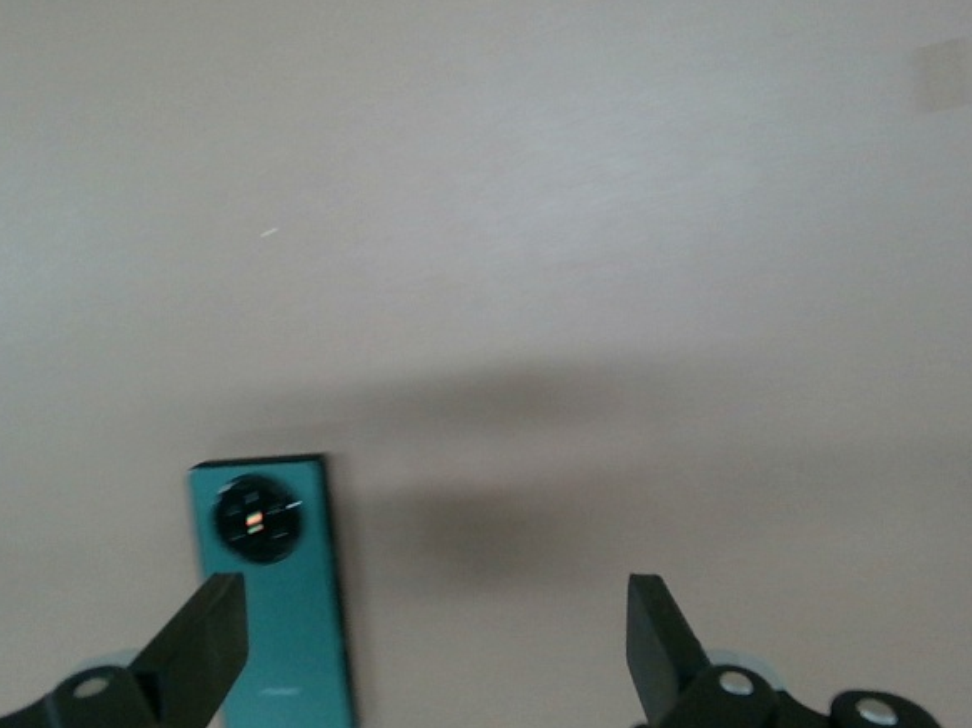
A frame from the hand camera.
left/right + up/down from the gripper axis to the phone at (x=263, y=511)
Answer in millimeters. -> Left by 96 millimeters; down by 34 millimeters
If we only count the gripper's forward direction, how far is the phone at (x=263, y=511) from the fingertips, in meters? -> 0.153 meters
